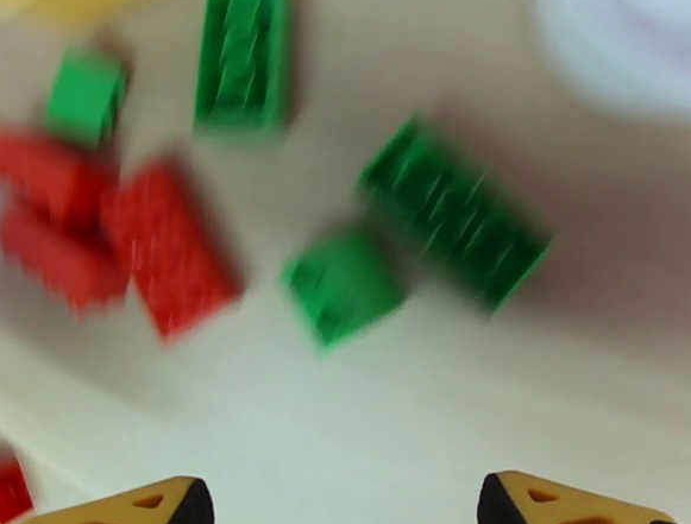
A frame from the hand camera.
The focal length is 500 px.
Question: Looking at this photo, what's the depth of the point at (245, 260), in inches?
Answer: It's roughly 7.6 inches from the lens.

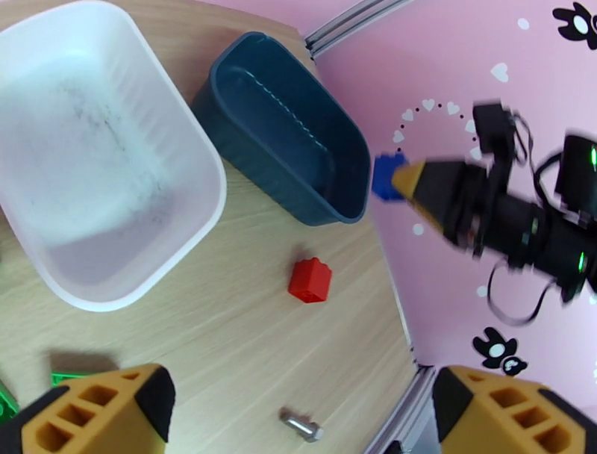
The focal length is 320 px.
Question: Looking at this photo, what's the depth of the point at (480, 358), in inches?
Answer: It's roughly 20.8 inches from the lens.

